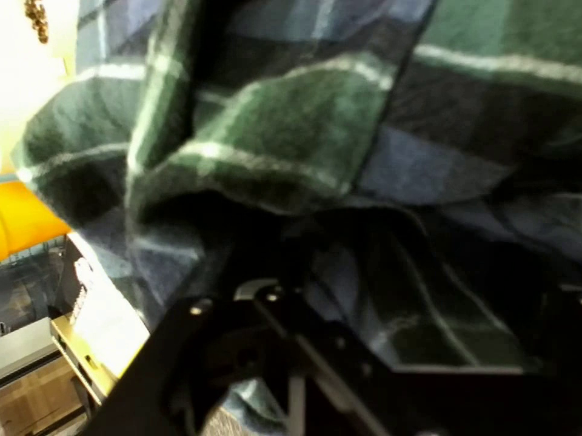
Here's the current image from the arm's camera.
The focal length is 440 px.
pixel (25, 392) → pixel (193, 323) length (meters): 4.35
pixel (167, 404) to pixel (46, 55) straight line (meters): 0.47
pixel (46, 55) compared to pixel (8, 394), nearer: pixel (46, 55)
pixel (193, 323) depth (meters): 0.11
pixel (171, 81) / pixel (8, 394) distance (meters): 4.28
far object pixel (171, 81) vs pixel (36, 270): pixel (36, 270)
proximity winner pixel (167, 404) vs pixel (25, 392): pixel (167, 404)
